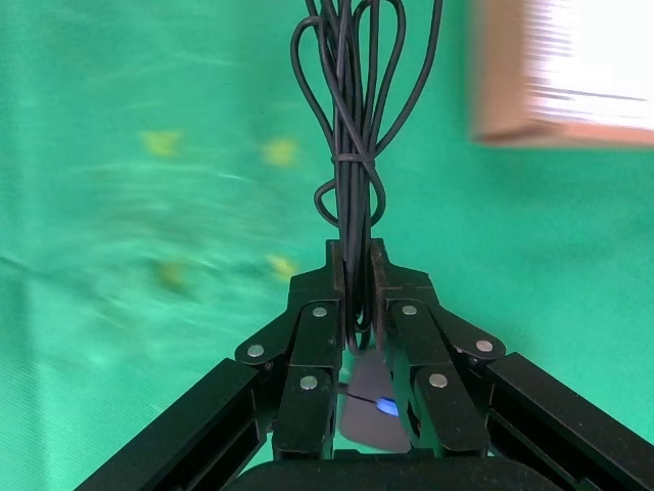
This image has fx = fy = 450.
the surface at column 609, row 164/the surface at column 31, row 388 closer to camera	surface at column 31, row 388
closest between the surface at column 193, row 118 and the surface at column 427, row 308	surface at column 427, row 308
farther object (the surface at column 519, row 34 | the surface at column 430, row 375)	surface at column 519, row 34
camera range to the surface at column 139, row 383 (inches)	8.6
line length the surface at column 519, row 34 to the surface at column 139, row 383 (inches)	11.2
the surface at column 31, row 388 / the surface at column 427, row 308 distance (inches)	7.7
